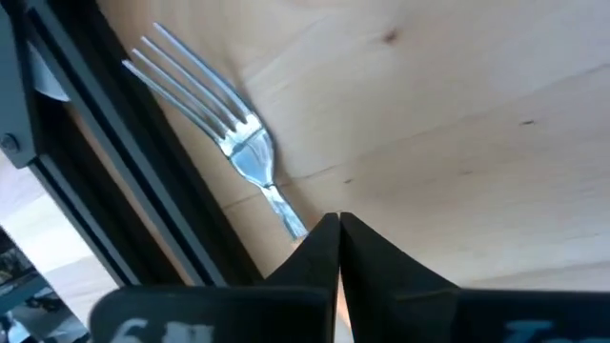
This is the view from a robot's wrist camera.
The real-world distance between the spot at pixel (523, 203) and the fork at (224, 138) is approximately 0.109 m.
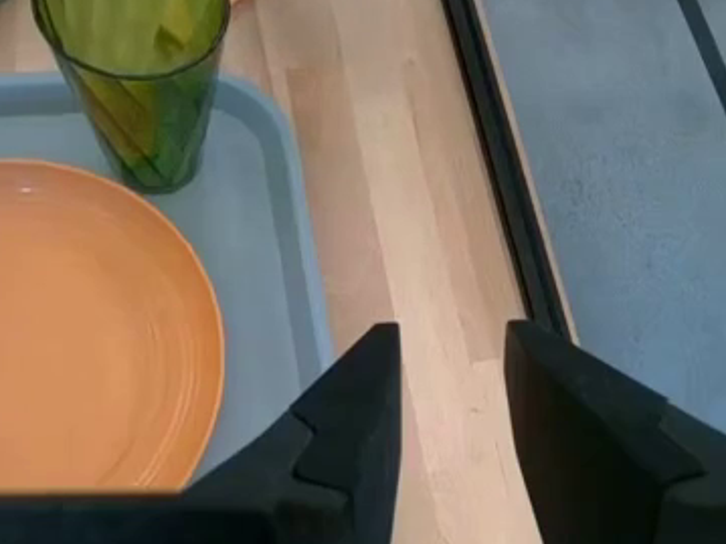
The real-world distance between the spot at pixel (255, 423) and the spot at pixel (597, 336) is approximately 1.116 m.
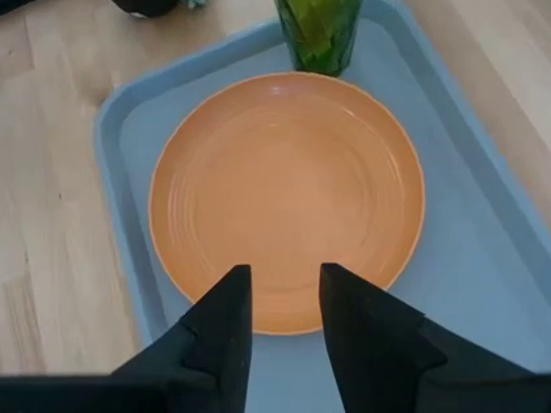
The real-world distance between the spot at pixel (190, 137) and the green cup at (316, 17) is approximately 0.161 m.
